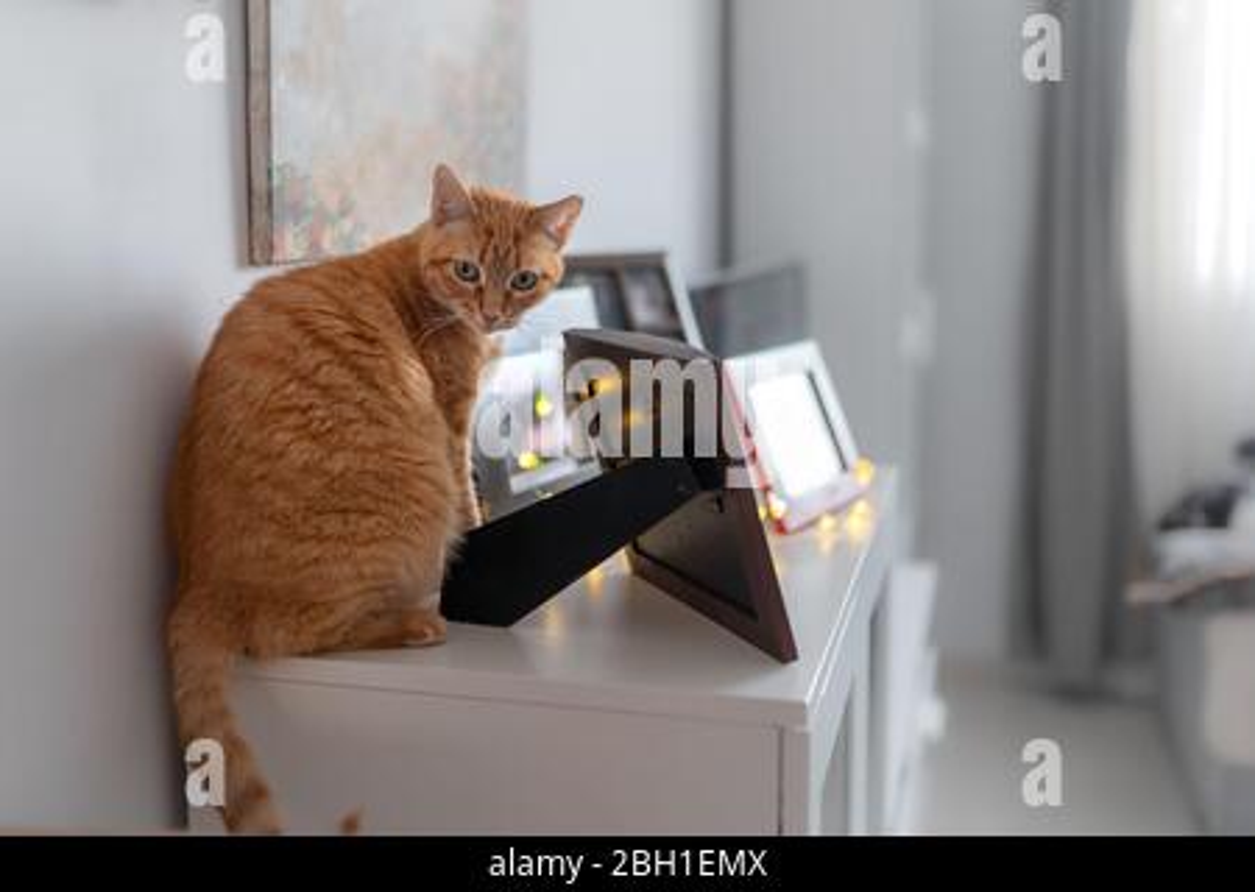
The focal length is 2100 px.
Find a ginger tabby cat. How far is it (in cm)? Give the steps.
Position in the image: (341, 452)
Endpoints: (185, 742), (481, 190)
Span in the image = √((481 - 185)² + (742 - 190)²) = 626 px
Physical span ≈ 48.5 cm
Distance from the camera = focal length × physical span / span in the image = 2100 × 48.5 / 626 = 162.7 cm
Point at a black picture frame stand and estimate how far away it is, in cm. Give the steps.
Position in the image: (564, 539)
Endpoints: (442, 606), (712, 461)
Span in the image = √((712 - 442)² + (606 - 461)²) = 306 px
Physical span ≈ 24.5 cm
Distance from the camera = focal length × physical span / span in the image = 2100 × 24.5 / 306 = 168.1 cm
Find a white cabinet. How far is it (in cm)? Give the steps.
Position in the image: (592, 712)
Endpoints: (196, 818), (865, 673)
Span in the image = √((865 - 196)² + (818 - 673)²) = 685 px
Physical span ≈ 51.5 cm
Distance from the camera = focal length × physical span / span in the image = 2100 × 51.5 / 685 = 157.9 cm
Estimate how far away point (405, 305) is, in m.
1.72
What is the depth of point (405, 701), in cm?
158.7
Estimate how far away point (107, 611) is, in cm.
158.4
